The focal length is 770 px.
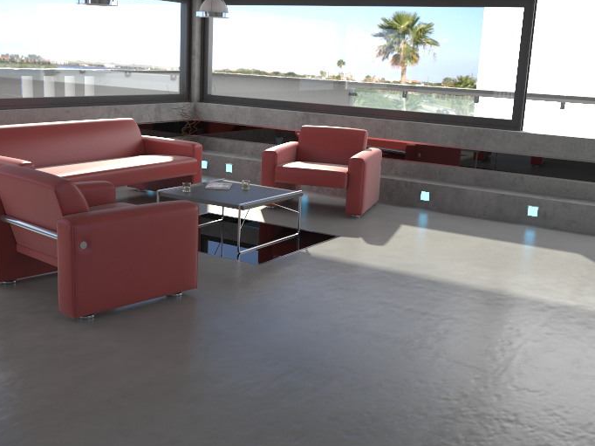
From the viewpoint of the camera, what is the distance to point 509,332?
506 centimetres

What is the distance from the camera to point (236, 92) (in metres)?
11.1

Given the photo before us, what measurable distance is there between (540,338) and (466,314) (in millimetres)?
567

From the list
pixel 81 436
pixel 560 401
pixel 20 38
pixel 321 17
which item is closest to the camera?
pixel 81 436

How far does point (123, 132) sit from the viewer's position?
351 inches

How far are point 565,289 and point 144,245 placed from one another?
332cm

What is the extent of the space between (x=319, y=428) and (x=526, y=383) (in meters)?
1.33

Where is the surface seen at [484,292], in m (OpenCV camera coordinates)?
(1.43, 0.53, 5.92)

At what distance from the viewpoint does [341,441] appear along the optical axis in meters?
3.51

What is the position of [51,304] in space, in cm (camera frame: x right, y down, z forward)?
(-165, 54, 517)

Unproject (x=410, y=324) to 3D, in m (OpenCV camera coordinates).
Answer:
(0.75, 0.67, 5.13)

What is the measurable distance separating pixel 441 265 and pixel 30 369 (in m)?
3.71

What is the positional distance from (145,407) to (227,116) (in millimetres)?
7625

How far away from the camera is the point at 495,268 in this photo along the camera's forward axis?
6651 millimetres

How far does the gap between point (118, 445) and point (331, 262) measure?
136 inches

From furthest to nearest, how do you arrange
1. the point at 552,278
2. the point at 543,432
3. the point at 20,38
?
the point at 20,38
the point at 552,278
the point at 543,432

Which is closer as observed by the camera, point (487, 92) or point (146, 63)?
point (487, 92)

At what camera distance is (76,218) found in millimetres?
4724

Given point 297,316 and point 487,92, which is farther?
point 487,92

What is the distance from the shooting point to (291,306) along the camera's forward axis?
17.6 feet

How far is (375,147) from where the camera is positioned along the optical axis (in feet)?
32.3

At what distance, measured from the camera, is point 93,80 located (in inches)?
382

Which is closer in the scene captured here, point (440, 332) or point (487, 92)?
point (440, 332)
